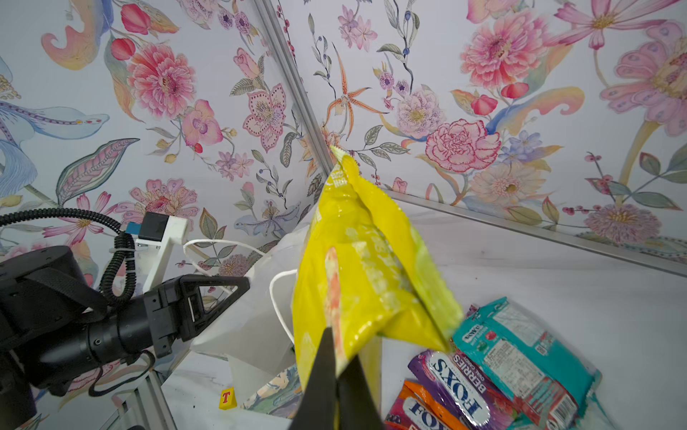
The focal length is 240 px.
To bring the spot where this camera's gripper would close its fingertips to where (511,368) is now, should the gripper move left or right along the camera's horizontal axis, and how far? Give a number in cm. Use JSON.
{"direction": "right", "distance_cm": 25.8}

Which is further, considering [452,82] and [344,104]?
[344,104]

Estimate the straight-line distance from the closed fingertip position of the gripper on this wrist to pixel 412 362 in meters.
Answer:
0.41

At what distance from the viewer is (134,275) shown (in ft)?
0.92

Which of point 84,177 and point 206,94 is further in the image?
point 206,94

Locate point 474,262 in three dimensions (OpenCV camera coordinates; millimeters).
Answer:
(305, 121, 522)

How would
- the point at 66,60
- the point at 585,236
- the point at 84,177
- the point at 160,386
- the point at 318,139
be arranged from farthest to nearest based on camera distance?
the point at 318,139, the point at 160,386, the point at 585,236, the point at 84,177, the point at 66,60

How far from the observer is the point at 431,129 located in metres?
0.57

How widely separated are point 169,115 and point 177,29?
0.16 metres

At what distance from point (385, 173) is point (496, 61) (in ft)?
1.27

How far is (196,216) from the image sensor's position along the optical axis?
610 mm

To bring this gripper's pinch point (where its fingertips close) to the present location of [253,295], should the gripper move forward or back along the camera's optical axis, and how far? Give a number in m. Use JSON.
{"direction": "forward", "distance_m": 0.244}

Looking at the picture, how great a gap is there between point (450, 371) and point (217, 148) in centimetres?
65.5

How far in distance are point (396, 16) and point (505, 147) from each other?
32.6cm

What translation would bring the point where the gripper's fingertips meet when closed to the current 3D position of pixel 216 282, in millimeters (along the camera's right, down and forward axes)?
(-151, 45, 214)

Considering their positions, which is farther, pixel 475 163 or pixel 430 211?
pixel 430 211

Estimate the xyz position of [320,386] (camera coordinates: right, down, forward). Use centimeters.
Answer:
(-0.4, 4.6, 6.5)

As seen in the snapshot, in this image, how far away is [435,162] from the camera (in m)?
0.62

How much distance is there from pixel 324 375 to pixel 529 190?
622 mm

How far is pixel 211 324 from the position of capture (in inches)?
11.88

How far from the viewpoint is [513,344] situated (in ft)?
1.21

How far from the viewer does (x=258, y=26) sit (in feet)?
2.01

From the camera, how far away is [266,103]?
2.225ft

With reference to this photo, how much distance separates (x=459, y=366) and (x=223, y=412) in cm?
46.2

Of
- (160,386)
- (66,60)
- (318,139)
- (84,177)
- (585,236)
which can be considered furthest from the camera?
(318,139)

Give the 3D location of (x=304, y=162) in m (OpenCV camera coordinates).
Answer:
(-0.105, -0.132, 0.831)

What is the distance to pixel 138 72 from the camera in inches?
18.35
